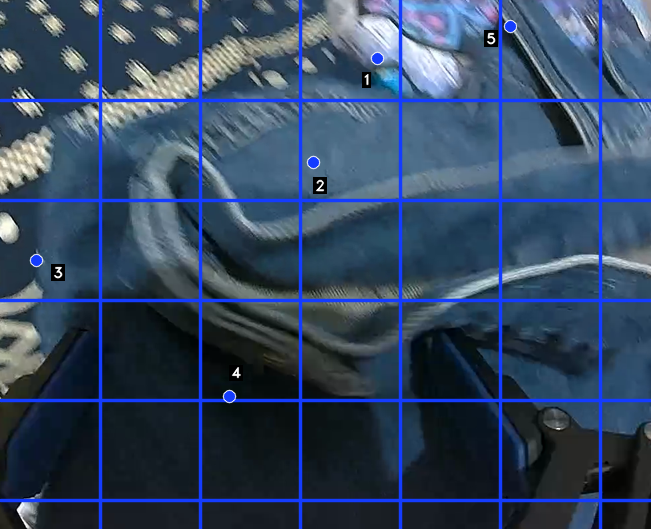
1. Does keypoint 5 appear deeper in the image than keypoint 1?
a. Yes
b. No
b
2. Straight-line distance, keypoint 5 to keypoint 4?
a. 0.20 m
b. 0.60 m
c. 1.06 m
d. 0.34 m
a
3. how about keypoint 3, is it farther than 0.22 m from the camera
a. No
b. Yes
a
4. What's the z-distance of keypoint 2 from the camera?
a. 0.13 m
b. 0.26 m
a
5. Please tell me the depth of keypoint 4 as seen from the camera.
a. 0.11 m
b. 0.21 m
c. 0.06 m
a
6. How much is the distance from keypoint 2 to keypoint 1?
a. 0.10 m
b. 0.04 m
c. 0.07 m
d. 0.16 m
a
